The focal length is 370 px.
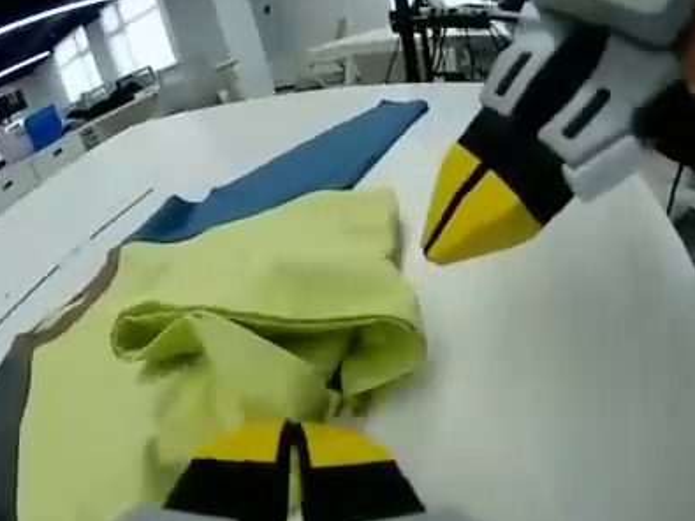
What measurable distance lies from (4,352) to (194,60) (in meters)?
2.773

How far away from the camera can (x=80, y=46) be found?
4454 millimetres

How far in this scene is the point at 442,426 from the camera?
142 millimetres

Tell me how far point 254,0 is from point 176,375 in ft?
17.514

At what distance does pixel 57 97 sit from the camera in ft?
15.721

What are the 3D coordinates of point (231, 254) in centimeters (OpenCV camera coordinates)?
(-8.5, -0.5, 26.4)

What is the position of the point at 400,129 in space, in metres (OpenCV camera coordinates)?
(0.068, -0.158, 0.429)

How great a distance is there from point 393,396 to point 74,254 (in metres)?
0.364

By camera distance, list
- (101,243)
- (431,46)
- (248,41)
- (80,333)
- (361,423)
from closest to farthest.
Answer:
(361,423), (80,333), (101,243), (431,46), (248,41)

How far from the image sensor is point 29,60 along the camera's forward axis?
4057 millimetres

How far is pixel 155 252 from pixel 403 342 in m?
0.214

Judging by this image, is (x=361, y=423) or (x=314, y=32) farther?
(x=314, y=32)

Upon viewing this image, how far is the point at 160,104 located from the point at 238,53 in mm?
1686

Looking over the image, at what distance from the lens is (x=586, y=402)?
0.134m

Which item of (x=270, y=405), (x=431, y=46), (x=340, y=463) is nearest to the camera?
(x=340, y=463)

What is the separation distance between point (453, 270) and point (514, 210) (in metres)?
0.096

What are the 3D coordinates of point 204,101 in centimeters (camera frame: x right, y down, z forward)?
(-99.9, -117.2, 236.6)

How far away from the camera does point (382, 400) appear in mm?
157

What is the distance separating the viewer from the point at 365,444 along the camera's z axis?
0.316ft

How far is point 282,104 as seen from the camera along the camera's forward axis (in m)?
0.671

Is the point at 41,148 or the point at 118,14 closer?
the point at 41,148

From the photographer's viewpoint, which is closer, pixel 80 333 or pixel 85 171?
pixel 80 333

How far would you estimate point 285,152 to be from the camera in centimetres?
43.1
